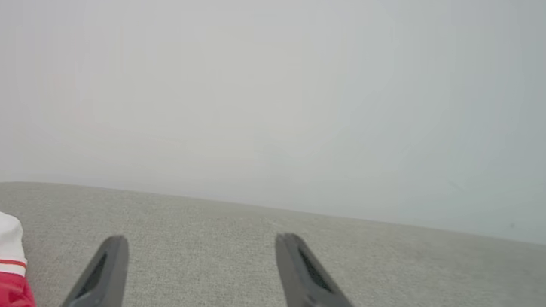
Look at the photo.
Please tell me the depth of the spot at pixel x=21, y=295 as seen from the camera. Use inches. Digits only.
8.2
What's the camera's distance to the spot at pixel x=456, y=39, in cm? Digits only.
61.8
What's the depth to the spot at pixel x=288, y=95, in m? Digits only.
0.602
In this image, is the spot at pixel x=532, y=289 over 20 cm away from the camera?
yes
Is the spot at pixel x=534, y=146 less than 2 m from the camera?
yes
